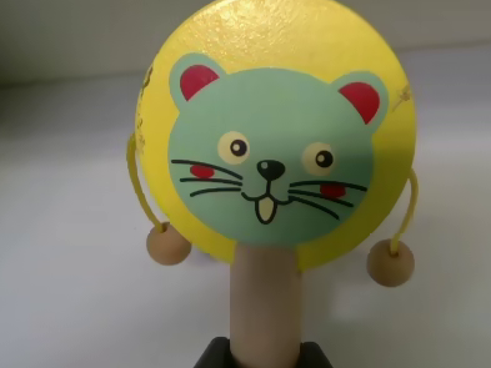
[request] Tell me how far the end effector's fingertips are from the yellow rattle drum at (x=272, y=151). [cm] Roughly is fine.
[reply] 5
